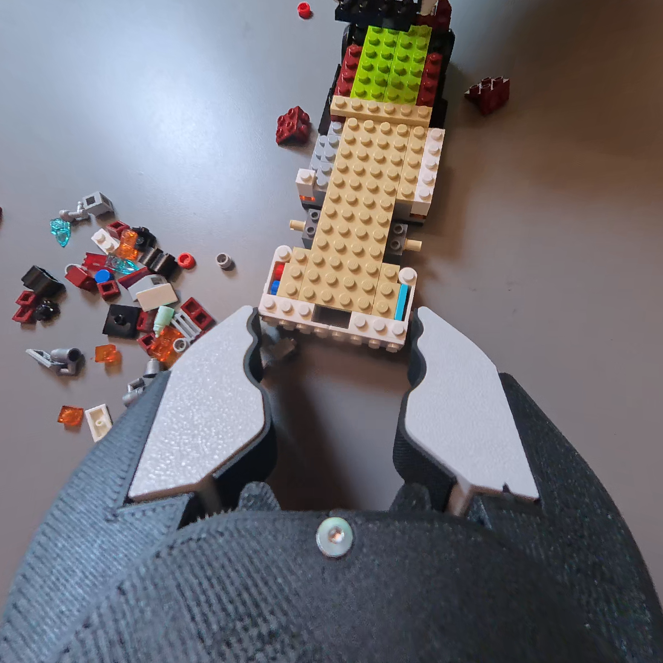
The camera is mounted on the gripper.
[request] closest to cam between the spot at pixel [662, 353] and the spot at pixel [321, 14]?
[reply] spot at pixel [662, 353]
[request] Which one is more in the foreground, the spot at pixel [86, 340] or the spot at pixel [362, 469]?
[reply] spot at pixel [362, 469]
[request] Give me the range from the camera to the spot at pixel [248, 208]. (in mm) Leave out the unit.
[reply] 167
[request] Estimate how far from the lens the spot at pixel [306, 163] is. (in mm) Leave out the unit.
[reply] 169
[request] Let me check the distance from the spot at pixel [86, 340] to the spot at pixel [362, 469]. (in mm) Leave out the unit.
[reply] 153
